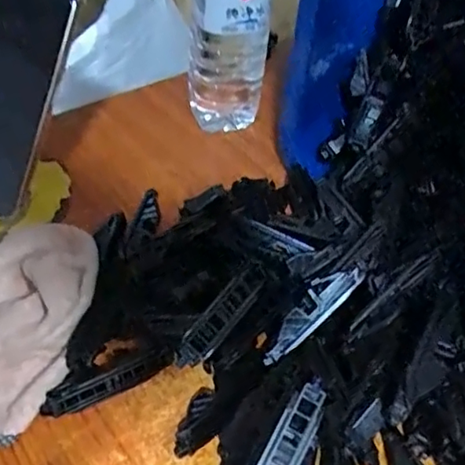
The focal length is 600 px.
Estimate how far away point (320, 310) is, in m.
0.361
